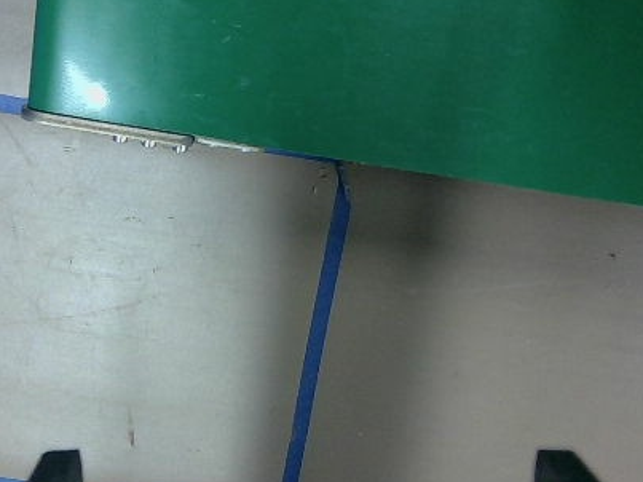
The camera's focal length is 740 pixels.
greater camera distance (point 342,299, point 458,146) = point 342,299
farther of point 378,114 and point 273,473 = point 273,473
closer: point 195,93 or point 434,270 = point 195,93
point 391,141 depth from viewpoint = 34 centimetres
direct distance point 342,299–point 458,146 = 14 centimetres
